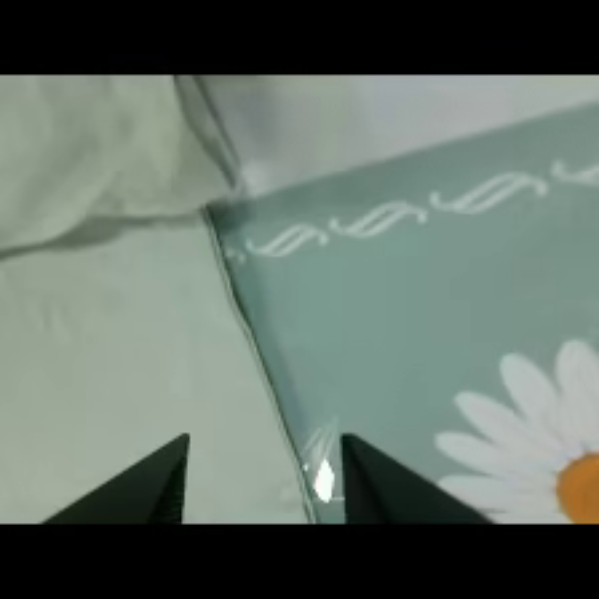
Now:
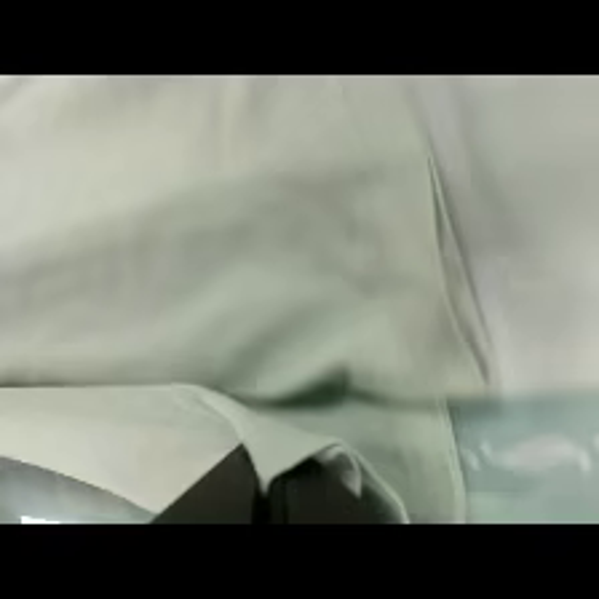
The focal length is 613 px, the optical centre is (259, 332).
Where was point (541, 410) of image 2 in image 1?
[301, 206]
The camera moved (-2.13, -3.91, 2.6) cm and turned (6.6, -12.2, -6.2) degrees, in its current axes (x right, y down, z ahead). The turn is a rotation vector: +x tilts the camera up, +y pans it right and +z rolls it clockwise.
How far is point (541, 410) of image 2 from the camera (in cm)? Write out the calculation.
Same point in image 1: (301, 206)
Lens distortion: small
Without the rotation = (301, 206) rotated by (-6.6, 12.2, 6.2) degrees = (444, 287)
Parallax in y = 287 - 410 = -123 px
Pixels from centre = 287 - 332 = -45 px
Depth = (focal length * move down - pixels from centre * move ahead) / parallax = (613 * (-3.91) - (-45) * 2.6) / (-123) = (-2396.83 - (-117)) / (-123) = -2279.83 / (-123) = 18.5 cm
